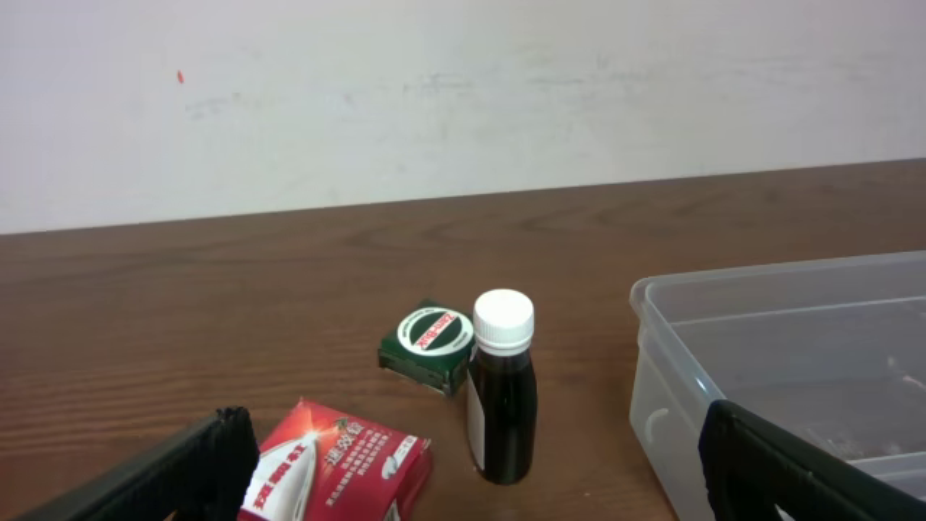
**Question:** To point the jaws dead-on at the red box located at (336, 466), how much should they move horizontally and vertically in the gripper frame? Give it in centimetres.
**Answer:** 6.7 centimetres left, 13.0 centimetres down

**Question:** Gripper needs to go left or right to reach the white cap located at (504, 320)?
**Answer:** right

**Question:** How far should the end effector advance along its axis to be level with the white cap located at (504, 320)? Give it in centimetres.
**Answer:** about 11.7 centimetres

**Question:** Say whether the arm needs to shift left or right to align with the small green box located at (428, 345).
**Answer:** left

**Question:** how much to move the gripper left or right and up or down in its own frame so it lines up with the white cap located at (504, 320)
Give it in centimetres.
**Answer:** 1.8 centimetres right, 5.1 centimetres down

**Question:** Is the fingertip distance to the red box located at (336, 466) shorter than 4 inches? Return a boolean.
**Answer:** false

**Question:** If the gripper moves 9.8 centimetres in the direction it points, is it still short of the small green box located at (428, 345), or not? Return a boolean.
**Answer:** true

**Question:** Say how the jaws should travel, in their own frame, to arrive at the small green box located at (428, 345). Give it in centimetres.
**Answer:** 2.7 centimetres left, 13.0 centimetres down, 20.6 centimetres forward

